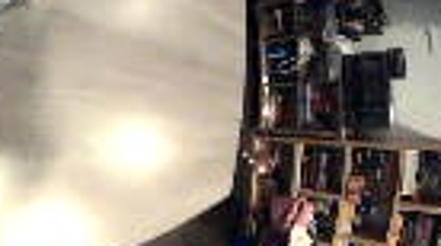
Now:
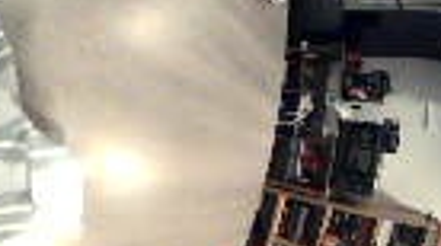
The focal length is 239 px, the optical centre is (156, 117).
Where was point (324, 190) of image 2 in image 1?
[339, 130]
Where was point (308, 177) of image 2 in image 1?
[321, 120]
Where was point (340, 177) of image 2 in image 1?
[353, 115]
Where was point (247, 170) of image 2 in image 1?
[217, 49]
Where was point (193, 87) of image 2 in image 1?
out of view
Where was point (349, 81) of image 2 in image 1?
[344, 16]
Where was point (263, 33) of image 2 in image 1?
out of view
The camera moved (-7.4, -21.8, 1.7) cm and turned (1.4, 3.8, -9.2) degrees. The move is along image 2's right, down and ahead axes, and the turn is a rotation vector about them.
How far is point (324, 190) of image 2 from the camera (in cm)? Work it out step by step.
In image 1: (339, 130)
Lens distortion: too large to triangulate
Estimated depth: about 159.1 cm
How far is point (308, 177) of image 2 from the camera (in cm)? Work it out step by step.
In image 1: (321, 120)
Lens distortion: too large to triangulate
Estimated depth: about 175.8 cm
